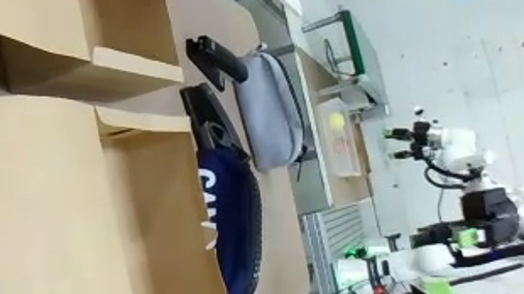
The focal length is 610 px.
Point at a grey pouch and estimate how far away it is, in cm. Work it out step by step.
Position in the image: (267, 100)
Edges: (255, 51), (285, 165)
Apparent size = sqrt((285 - 255)^2 + (165 - 51)^2) = 118 px
Real size ≈ 22.4 cm
Depth = focal length * real size / apparent size = 610 * 22.4 / 118 = 115.8 cm
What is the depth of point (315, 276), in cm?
216.5
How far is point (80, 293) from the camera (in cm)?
39.1
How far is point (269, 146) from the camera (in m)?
1.125
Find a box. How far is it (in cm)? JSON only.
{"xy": [21, 200], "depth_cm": 36.2}
